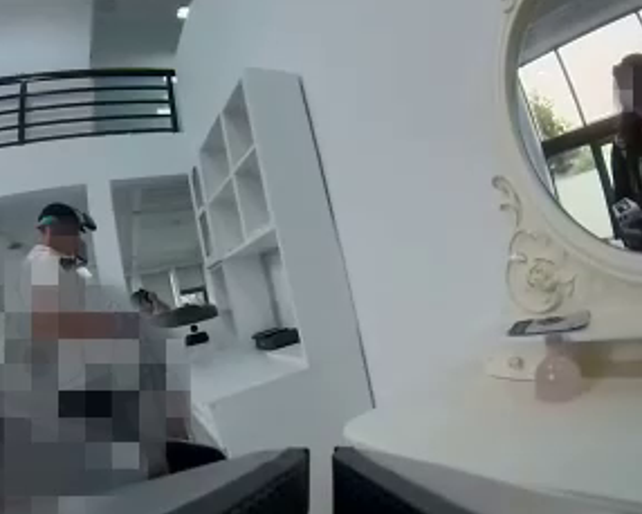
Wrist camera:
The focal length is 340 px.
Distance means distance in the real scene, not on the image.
Q1. The spot at (30, 151) is how far from the spot at (432, 236)? Reply in plain English.
A1. About 3.39 m, straight-line.

Q2. How far back from the lens is the spot at (593, 104)? Reply in plain English.
A2. About 0.52 m.

Q3. What's the camera's distance to the spot at (79, 173)? Reply in plain English.
A3. Close to 2.62 m.

Q4. Need the farther of the spot at (223, 138) and the spot at (432, 236) from the camera. Reply in plain English.
A4. The spot at (223, 138) is further away.

